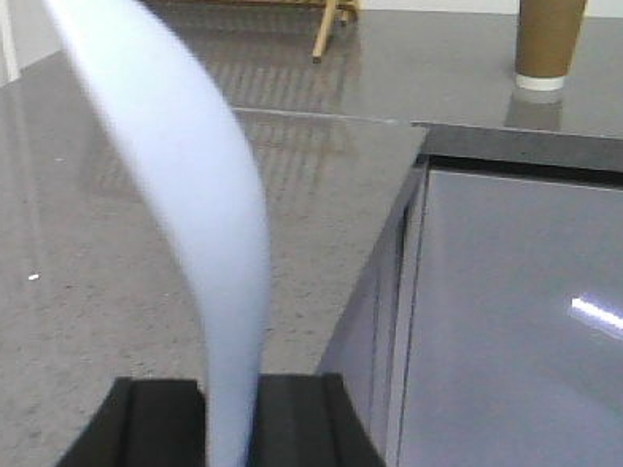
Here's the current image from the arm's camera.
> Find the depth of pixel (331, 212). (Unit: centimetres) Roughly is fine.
75 cm
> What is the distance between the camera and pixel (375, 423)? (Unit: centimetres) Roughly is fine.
108 cm
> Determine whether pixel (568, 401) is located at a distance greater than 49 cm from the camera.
yes
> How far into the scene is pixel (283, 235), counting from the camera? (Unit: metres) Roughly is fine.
0.71 m
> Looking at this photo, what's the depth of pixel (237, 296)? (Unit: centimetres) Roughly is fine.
10 cm
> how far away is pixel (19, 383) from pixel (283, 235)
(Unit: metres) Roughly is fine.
0.28 m
